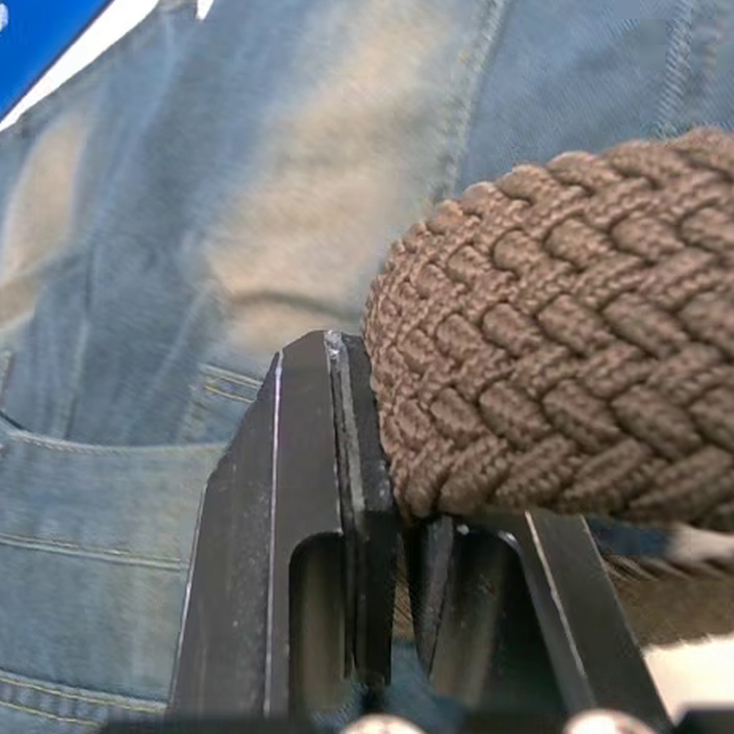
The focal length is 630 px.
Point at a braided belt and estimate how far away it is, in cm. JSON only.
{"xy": [621, 369], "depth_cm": 5.5}
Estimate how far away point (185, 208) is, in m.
0.304
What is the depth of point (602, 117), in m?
0.188
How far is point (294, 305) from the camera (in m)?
0.238
